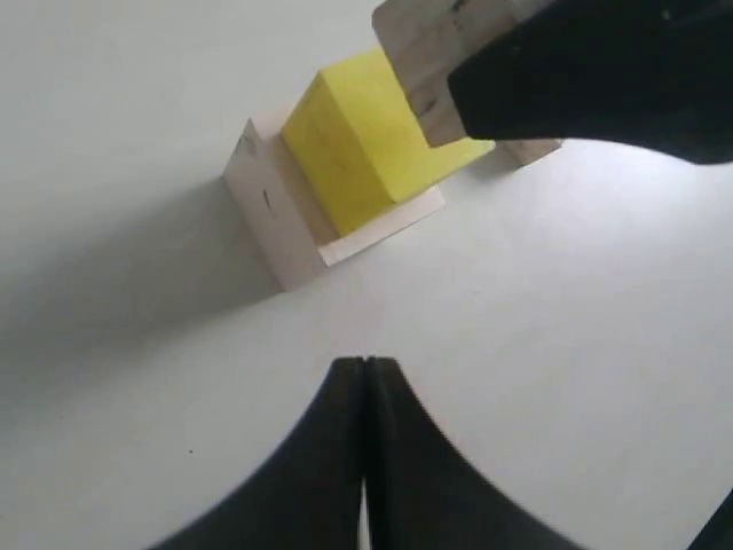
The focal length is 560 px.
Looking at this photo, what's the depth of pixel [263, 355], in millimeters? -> 323
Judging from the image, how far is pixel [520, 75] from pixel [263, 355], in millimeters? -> 235
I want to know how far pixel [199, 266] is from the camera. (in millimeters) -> 320
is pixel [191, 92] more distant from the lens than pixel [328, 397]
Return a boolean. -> true
